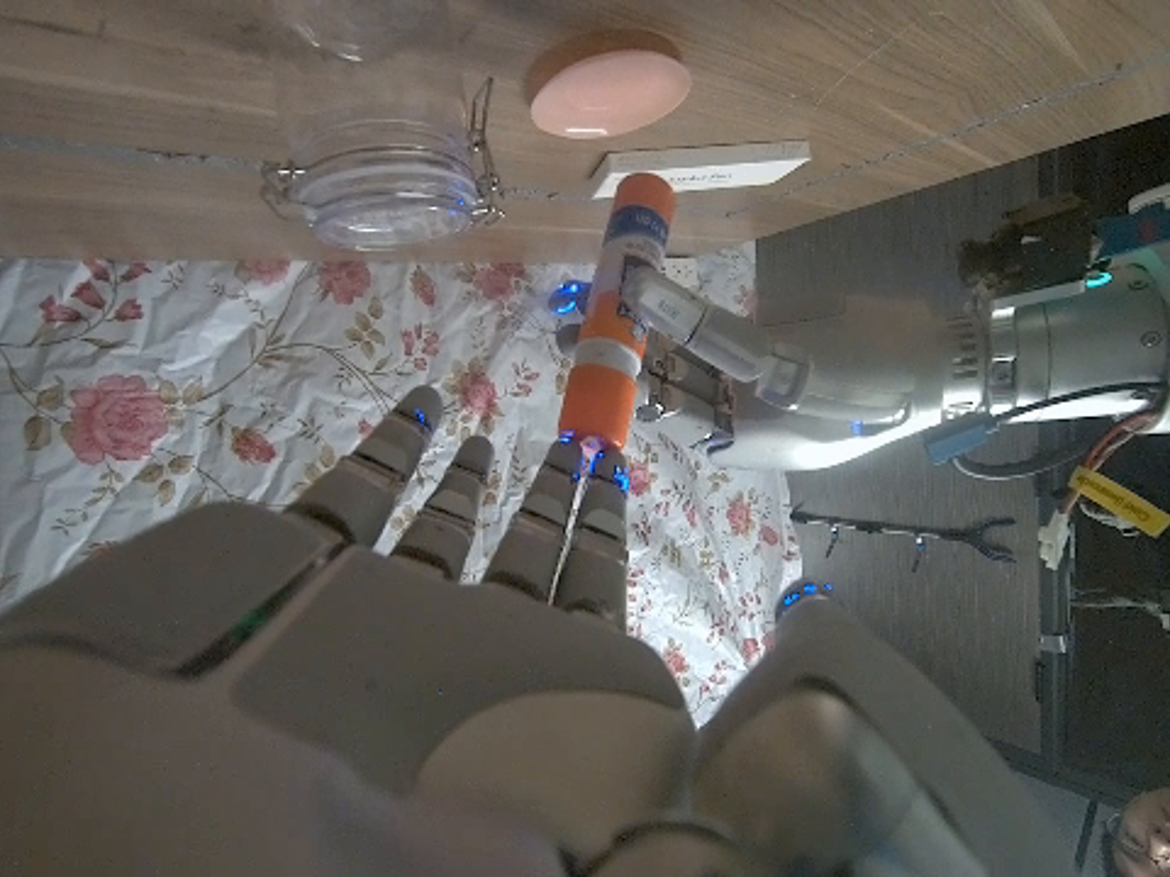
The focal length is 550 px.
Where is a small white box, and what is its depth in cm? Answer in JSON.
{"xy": [708, 166], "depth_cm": 46.2}
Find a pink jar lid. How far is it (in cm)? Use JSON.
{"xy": [610, 88], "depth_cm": 32.6}
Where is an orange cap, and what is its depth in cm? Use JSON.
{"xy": [600, 388], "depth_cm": 18.5}
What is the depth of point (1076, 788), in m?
1.549
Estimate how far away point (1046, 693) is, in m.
1.628
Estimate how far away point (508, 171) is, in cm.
45.0
